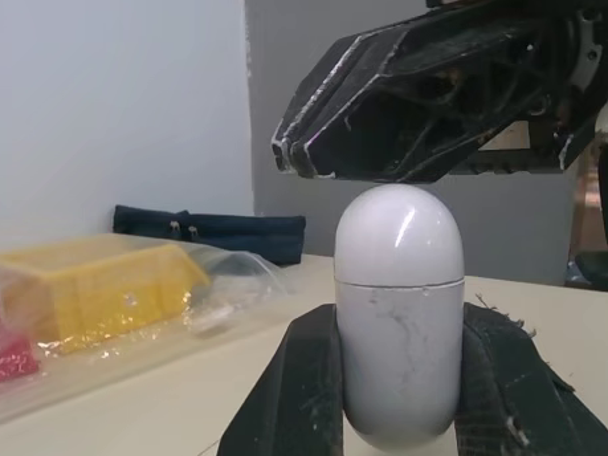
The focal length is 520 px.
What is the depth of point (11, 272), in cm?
46.6
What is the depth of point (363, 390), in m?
0.08
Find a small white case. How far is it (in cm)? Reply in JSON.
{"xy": [398, 289], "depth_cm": 7.5}
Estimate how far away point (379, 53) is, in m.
0.10
